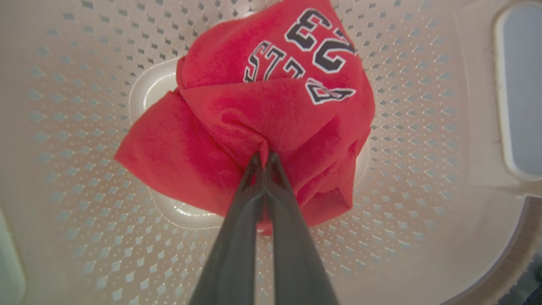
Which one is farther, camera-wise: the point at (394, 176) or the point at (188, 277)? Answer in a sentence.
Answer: Of the point at (394, 176) and the point at (188, 277), the one with the larger depth is the point at (394, 176).
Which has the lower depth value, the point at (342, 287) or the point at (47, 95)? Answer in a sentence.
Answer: Out of the point at (342, 287) and the point at (47, 95), closest to the camera is the point at (47, 95).
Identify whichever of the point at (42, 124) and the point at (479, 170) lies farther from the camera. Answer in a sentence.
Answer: Of the point at (42, 124) and the point at (479, 170), the one with the larger depth is the point at (479, 170).
